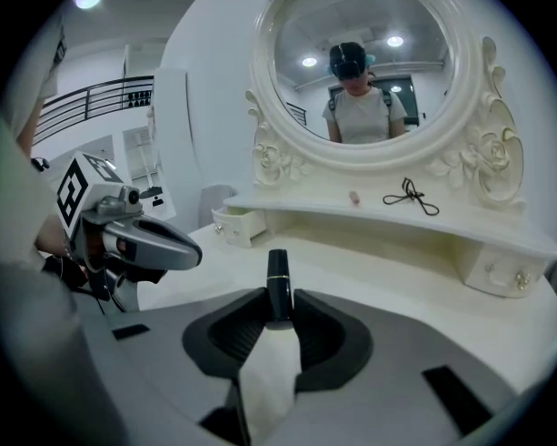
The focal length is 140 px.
Comparing the point at (288, 215) and the slim black tube at pixel (279, 279), the smaller distance from the camera belongs to the slim black tube at pixel (279, 279).
When the point at (217, 102) and the point at (195, 284) are compared by distance to the camera, the closer is the point at (195, 284).
As far as I can tell, the point at (285, 268) is one hundred twenty-three millimetres from the camera.
In this photo, of the point at (224, 131) and the point at (395, 187), the one closer to the camera is the point at (395, 187).
The point at (171, 253) lies at roughly one hundred twelve millimetres from the camera.
